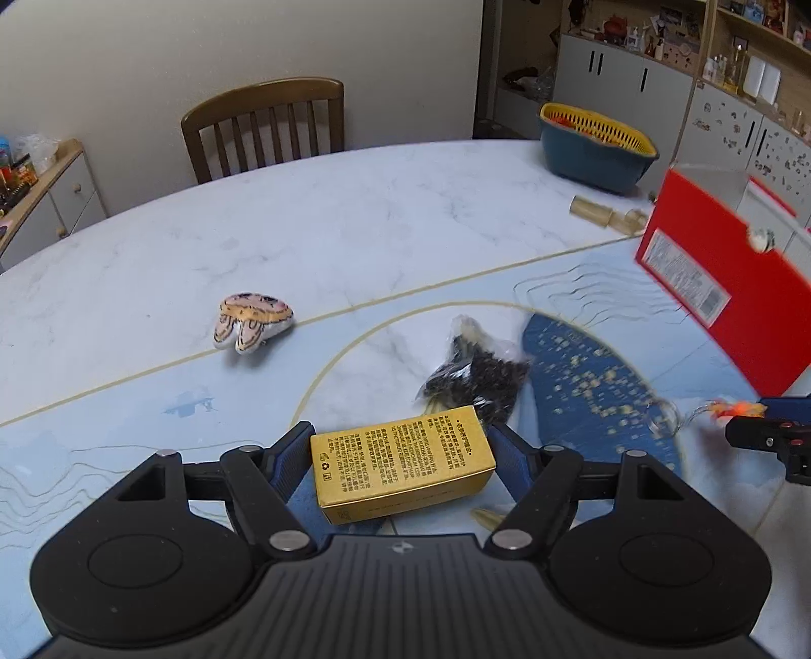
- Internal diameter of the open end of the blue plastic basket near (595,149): 173 millimetres
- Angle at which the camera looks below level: 47°
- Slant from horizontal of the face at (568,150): 69°
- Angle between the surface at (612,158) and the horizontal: 68°
